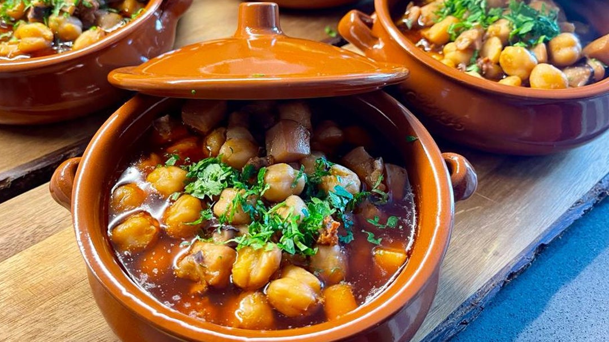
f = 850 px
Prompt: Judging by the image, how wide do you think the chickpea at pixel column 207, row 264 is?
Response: Maybe 1.5 centimeters.

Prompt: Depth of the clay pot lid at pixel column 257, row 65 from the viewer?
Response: Close to 29.4 centimeters.

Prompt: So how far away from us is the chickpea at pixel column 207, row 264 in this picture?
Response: Roughly 28.3 centimeters from the viewpoint.

